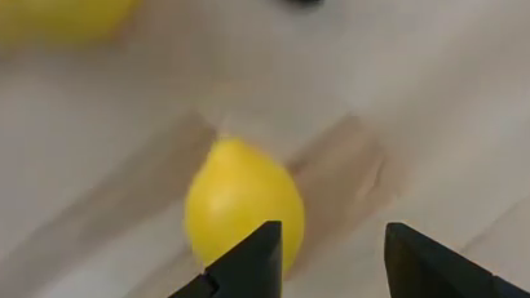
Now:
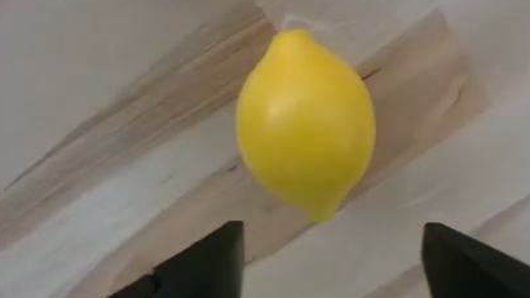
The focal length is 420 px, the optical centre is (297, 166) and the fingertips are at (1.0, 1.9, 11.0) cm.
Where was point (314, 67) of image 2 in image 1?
[243, 170]
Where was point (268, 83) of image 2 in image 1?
[206, 183]
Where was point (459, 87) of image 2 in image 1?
[377, 170]
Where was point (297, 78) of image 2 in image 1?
[229, 179]
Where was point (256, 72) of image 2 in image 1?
[199, 178]
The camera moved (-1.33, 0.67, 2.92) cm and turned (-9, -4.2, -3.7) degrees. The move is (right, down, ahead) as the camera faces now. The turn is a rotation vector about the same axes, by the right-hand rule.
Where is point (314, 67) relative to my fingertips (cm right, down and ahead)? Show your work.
Match in image 1: (243, 170)
Lens distortion: small
With the camera's turn undone = (243, 170) rotated by (9, 4.2, 3.7) degrees = (276, 101)
Disparity in x = 276 - 314 = -38 px
Pixels from centre = 276 - 297 = -21 px
Depth = (focal length * move right - pixels from centre * move ahead) / disparity = (420 * (-1.33) - (-21) * 2.92) / (-38) = (-558.6 - (-61.32)) / (-38) = -497.28 / (-38) = 13.1 cm
Right of the camera = (x - centre x) * depth / focal length = (314 - 297) * 13.1 / 420 = 0.5 cm
Down from the camera = (y - centre y) * depth / focal length = (67 - 166) * 13.1 / 420 = -3.1 cm
Offset = (right, down, depth) - fingertips = (0.5, -3.1, 13.1) - (1.0, 1.9, 11.0) = (-0.5, -5.0, 2.1) cm
Between the fingers? no
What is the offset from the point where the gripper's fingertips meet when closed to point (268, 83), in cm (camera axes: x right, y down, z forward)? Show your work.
Match in image 1: (206, 183)
Lens distortion: small
With the camera's turn undone = (206, 183) rotated by (9, 4.2, 3.7) degrees = (239, 112)
Disparity in x = 239 - 268 = -29 px
Pixels from centre = 239 - 297 = -58 px
Depth = (focal length * move right - pixels from centre * move ahead) / disparity = (420 * (-1.33) - (-58) * 2.92) / (-29) = (-558.6 - (-169.36)) / (-29) = -389.24 / (-29) = 13.4 cm
Right of the camera = (x - centre x) * depth / focal length = (268 - 297) * 13.4 / 420 = -0.9 cm
Down from the camera = (y - centre y) * depth / focal length = (83 - 166) * 13.4 / 420 = -2.6 cm
Offset = (right, down, depth) - fingertips = (-0.9, -2.6, 13.4) - (1.0, 1.9, 11.0) = (-1.9, -4.5, 2.4) cm
Between the fingers? no
